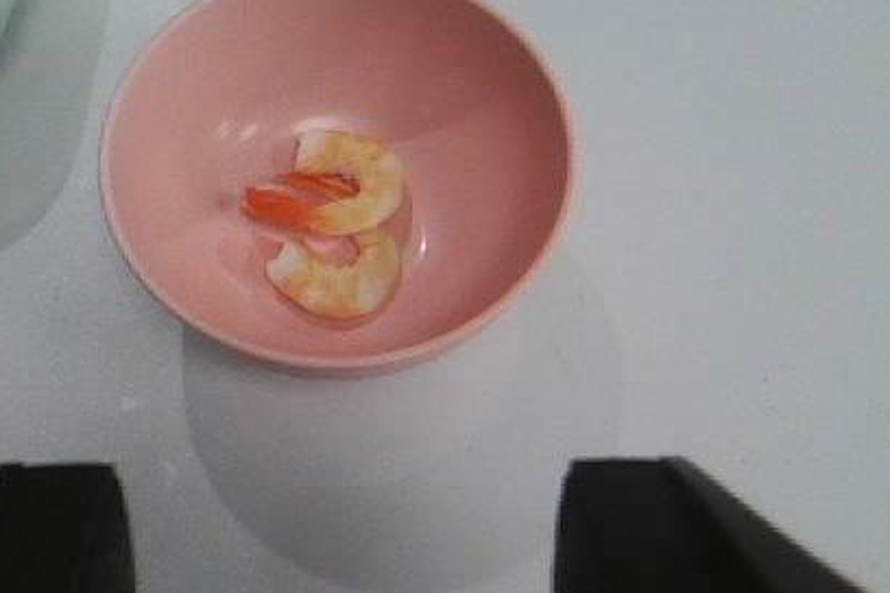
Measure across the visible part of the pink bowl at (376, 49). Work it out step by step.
Actual span ≈ 13.1 cm
Edges: (136, 63), (538, 264)
Span in the image = sqrt((538 - 136)^2 + (264 - 63)^2) = 449 px
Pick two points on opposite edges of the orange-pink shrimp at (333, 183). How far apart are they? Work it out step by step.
Actual span ≈ 4.1 cm
Edges: (278, 183), (404, 183)
Span in the image = 404 - 278 = 126 px
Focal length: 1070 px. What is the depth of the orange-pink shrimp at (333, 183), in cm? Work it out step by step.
Depth = focal length * actual span / span in the image = 1070 * 4.1 / 126 = 34.8 cm
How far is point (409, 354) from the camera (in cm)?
27.1
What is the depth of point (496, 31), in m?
0.32
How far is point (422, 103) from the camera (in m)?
0.35
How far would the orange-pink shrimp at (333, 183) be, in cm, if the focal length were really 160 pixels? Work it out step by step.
Depth = focal length * actual span / span in the image = 160 * 4.1 / 126 = 5.2 cm
